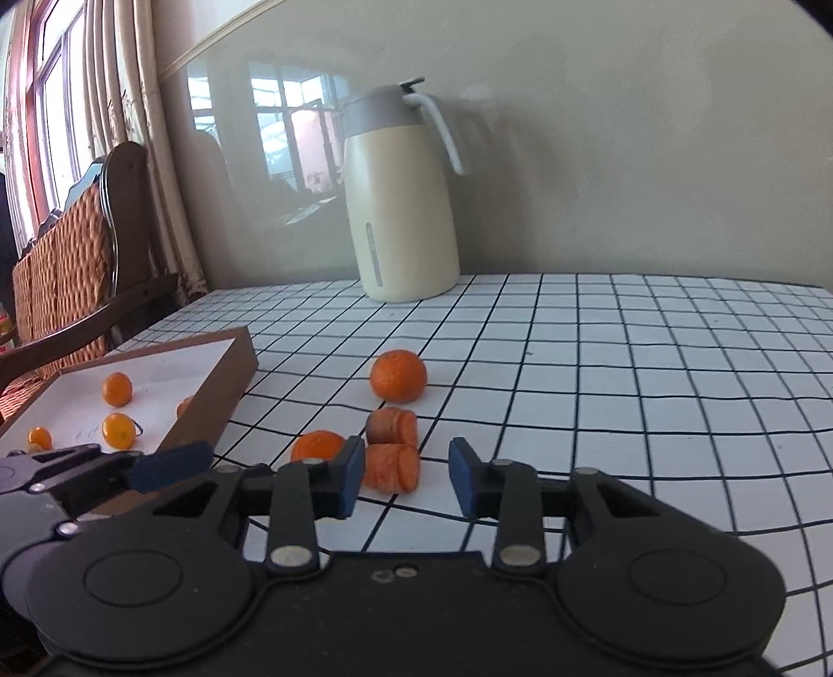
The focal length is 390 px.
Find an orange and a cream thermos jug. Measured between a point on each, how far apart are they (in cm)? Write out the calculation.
Orange: pixel (397, 374), depth ≈ 27.5 cm
Cream thermos jug: pixel (394, 179), depth ≈ 41.6 cm
Difference in the image plane ≈ 21.6 cm
Depth difference = 41.6 - 27.5 = 14.1 cm
Distance = sqrt(difference in the image plane^2 + depth difference^2) = sqrt(21.6^2 + 14.1^2) = 25.8 cm
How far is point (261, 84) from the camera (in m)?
0.540
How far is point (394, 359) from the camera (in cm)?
28.1
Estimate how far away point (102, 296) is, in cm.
64.2
